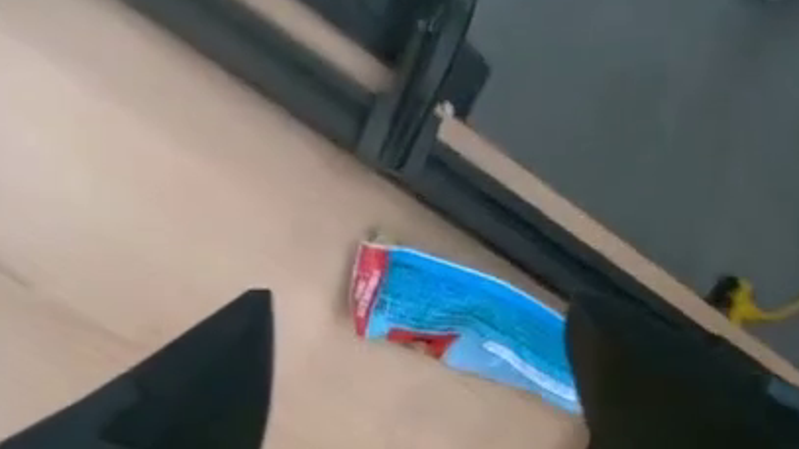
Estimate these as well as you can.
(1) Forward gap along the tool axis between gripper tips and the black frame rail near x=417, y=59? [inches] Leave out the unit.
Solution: 5.0
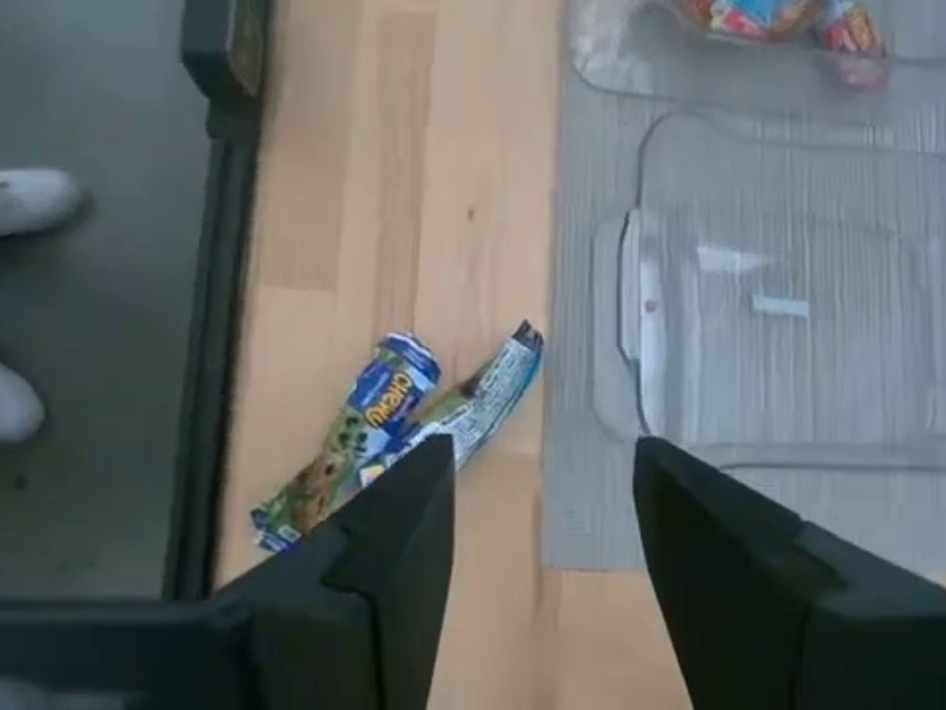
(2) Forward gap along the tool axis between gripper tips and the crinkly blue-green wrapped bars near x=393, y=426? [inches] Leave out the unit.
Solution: 8.9
